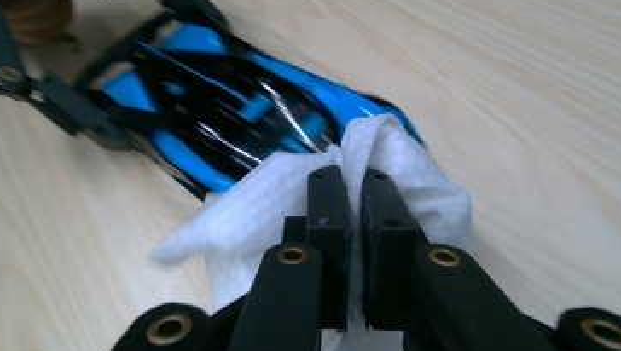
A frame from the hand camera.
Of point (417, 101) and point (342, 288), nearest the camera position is point (342, 288).
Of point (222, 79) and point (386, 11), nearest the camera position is point (222, 79).
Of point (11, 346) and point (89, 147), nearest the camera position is point (11, 346).
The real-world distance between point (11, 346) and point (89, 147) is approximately 0.088m.
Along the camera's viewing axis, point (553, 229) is 0.124m out.
